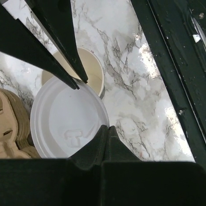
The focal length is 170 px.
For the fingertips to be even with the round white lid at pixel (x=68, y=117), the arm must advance 0.02 m.
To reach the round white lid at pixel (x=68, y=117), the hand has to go left.
